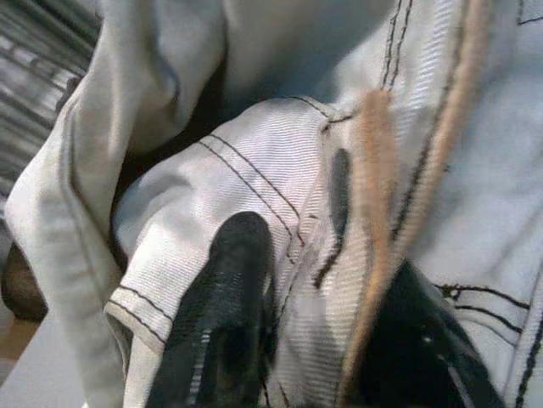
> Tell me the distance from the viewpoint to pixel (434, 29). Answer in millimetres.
66 millimetres
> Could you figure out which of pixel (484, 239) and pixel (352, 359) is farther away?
pixel (484, 239)
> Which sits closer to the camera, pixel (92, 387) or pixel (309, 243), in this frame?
pixel (309, 243)
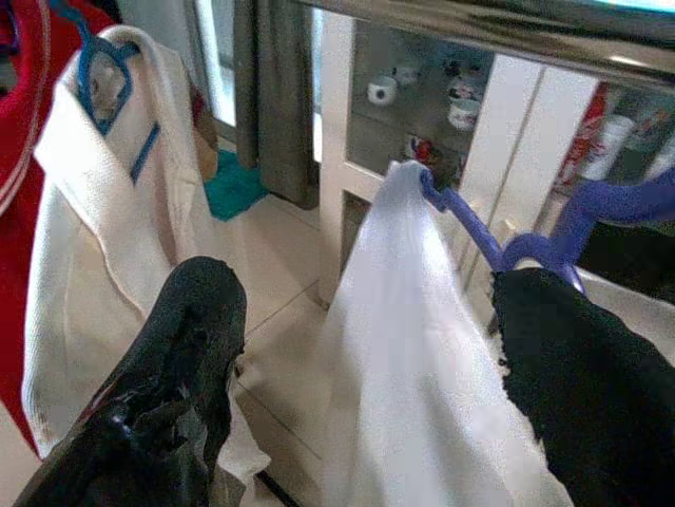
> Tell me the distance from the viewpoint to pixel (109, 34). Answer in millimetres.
253 millimetres
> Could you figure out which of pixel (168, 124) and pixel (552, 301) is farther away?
pixel (168, 124)
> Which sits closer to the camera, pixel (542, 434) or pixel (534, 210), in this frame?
pixel (542, 434)
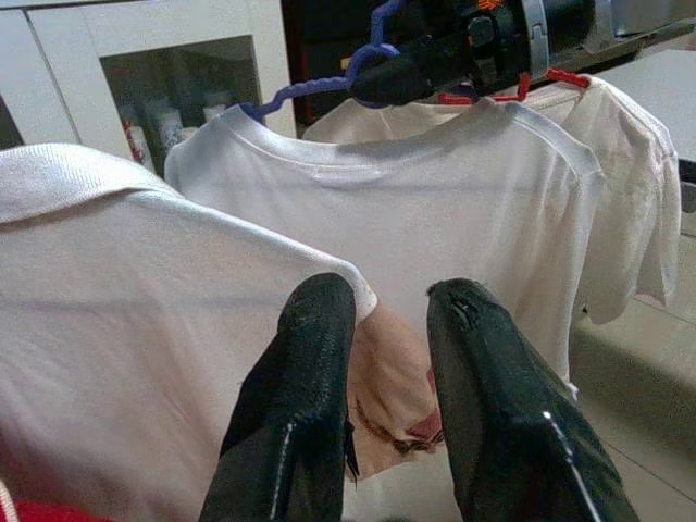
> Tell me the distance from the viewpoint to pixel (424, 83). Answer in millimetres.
281 millimetres
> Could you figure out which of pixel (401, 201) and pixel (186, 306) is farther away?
pixel (401, 201)
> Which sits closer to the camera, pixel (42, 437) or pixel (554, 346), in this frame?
pixel (42, 437)
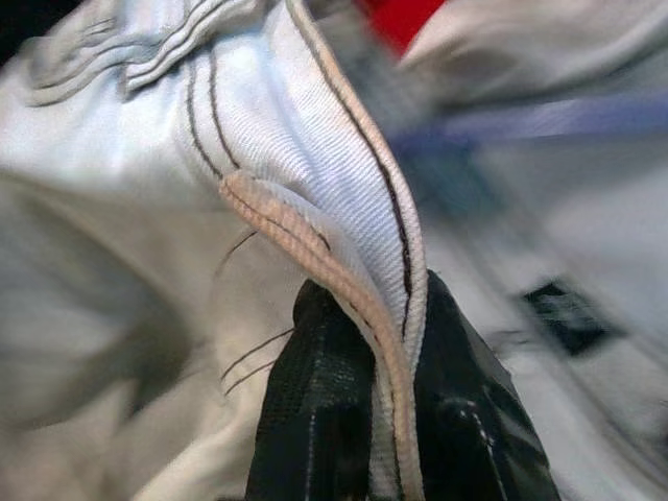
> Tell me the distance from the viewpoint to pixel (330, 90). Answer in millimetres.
80 millimetres
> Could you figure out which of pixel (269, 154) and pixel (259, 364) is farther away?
pixel (259, 364)
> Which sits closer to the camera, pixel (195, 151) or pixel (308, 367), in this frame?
pixel (308, 367)
